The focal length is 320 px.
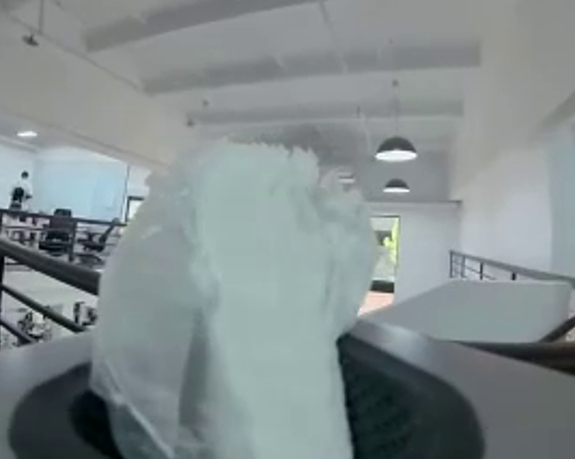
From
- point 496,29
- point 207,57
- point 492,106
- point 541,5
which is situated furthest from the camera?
point 207,57

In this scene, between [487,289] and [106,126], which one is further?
[106,126]

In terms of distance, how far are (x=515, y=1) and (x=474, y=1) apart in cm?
58.9

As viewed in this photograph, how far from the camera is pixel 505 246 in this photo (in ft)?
12.644

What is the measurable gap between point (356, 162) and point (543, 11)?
17.648 feet

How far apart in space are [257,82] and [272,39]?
0.831 meters

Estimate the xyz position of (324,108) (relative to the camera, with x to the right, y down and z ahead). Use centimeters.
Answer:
(68.1, -210.5, 550.6)

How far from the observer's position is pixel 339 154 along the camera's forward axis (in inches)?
280.69

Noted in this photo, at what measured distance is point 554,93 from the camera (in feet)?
6.148

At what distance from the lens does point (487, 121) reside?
365.8 cm

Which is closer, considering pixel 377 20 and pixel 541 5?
pixel 541 5

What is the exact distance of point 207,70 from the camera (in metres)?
4.622

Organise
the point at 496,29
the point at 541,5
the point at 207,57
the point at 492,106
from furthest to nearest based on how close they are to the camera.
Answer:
the point at 207,57, the point at 492,106, the point at 496,29, the point at 541,5

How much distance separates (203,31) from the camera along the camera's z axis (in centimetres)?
350.7

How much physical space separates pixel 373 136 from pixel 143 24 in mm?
4718

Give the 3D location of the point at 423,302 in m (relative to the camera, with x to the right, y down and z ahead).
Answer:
(0.840, 0.476, 2.039)

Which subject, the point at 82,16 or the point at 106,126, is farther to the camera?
the point at 106,126

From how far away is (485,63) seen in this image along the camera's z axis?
342.7 cm

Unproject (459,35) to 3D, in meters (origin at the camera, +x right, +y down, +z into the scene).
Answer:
(2.199, -2.252, 3.326)

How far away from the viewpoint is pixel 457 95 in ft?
15.352

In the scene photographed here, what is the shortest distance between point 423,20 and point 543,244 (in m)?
2.680

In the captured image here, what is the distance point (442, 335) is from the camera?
6.494 feet

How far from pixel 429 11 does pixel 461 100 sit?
2302mm
